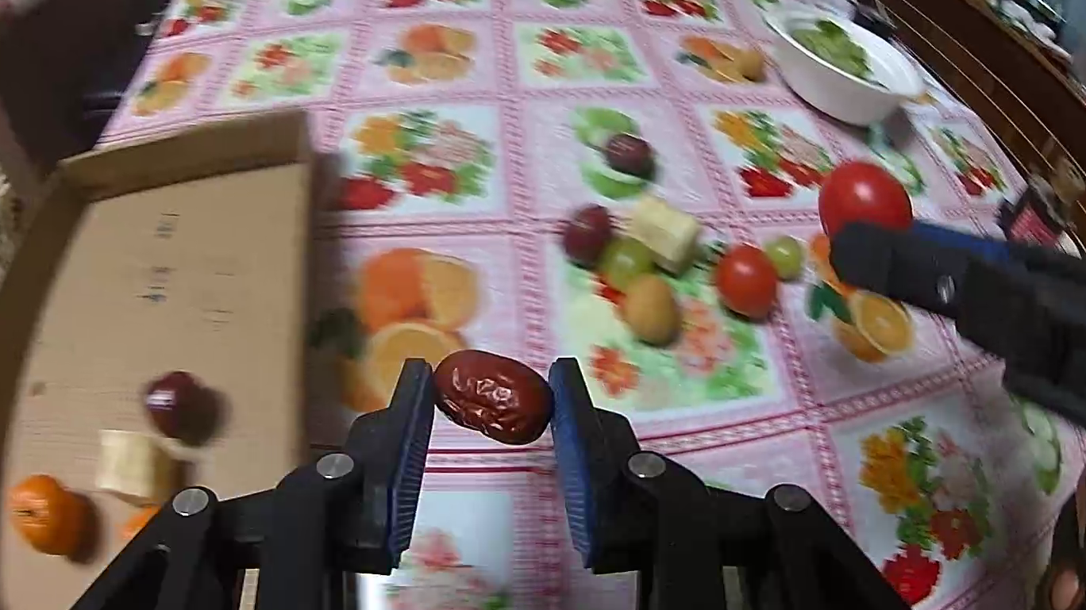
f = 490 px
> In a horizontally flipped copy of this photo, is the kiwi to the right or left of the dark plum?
left
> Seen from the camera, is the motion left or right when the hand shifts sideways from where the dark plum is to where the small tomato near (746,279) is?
right
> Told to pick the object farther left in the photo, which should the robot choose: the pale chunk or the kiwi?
the pale chunk
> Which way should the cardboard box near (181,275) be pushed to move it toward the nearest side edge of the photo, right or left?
left
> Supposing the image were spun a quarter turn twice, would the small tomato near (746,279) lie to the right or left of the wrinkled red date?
left
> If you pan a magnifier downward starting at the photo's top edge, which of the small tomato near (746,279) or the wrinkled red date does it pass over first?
the small tomato
